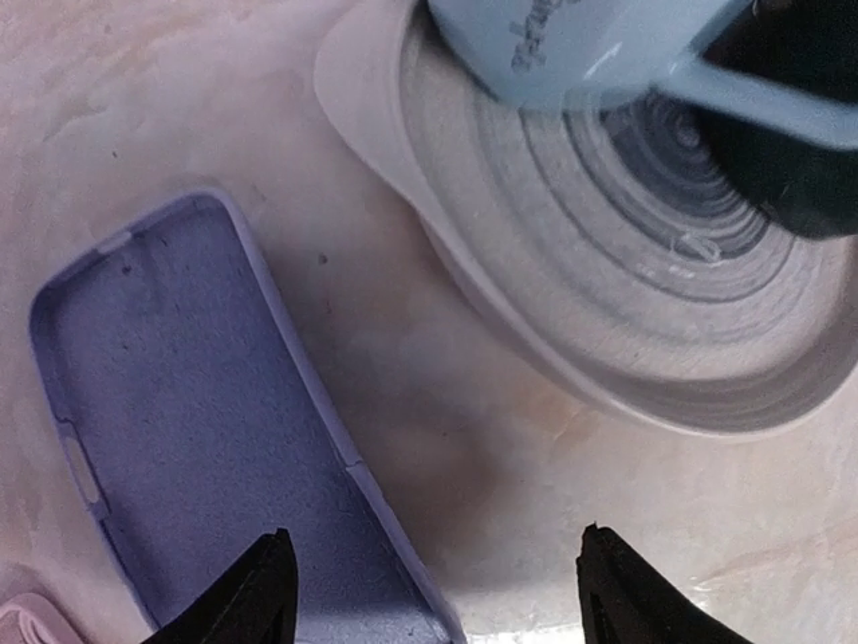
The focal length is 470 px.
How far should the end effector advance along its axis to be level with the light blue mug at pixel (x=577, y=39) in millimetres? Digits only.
32
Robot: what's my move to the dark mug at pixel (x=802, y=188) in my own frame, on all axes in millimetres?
106 to the right, then 76 up, then 47 forward
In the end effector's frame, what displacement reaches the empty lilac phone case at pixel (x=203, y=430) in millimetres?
62 to the left, then 11 up, then 28 forward
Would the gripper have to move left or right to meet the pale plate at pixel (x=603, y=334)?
right
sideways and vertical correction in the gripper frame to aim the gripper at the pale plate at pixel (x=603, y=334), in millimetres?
44 to the right, then 32 up
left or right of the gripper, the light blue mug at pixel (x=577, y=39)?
right
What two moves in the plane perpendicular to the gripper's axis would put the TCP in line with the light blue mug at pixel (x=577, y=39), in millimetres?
27 to the right, then 102 up
